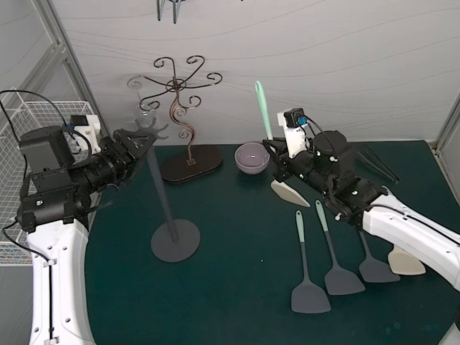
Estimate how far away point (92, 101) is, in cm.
109.7
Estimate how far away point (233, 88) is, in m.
1.14
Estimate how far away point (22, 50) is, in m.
0.83
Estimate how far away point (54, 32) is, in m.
0.91
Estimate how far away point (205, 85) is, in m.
0.89
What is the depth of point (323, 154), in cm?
58.5
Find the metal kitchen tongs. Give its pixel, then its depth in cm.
(396, 179), 114.3 cm
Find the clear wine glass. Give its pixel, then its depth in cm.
(135, 82), 93.7 cm
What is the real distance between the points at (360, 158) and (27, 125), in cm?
95.7
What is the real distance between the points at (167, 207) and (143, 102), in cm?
27.3
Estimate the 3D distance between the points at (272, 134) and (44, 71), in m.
0.59
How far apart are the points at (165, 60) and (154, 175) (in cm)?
41.2
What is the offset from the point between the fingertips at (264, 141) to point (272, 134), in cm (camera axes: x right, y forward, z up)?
1.7, -1.7, 1.3
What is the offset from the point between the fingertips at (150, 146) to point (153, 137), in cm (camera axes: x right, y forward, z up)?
1.6, -3.3, 1.3
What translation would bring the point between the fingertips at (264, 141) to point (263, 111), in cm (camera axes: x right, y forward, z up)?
-0.3, -4.3, 5.8
